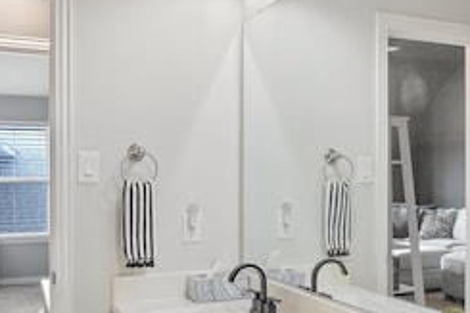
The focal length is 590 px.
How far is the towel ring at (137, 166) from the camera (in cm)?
238.7
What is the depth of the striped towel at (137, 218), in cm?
235.1
